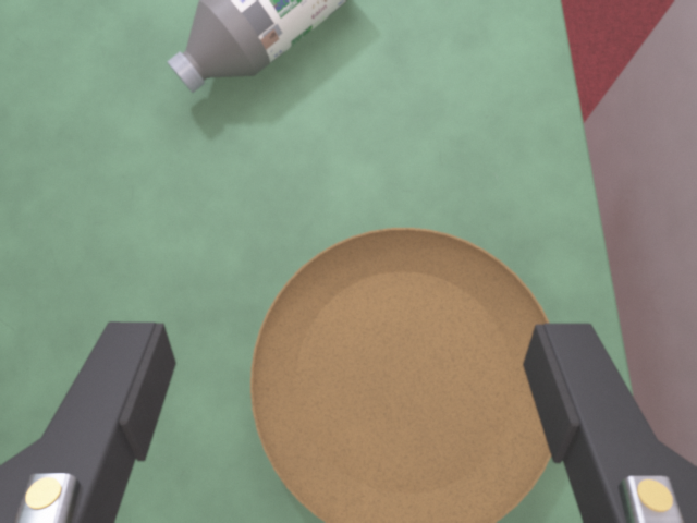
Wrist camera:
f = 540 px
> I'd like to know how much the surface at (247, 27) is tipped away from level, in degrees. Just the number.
41
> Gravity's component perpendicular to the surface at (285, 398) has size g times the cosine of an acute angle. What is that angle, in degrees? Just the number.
31
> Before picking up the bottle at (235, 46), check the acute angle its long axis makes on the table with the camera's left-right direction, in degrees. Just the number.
40
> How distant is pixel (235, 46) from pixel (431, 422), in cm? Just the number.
32.0
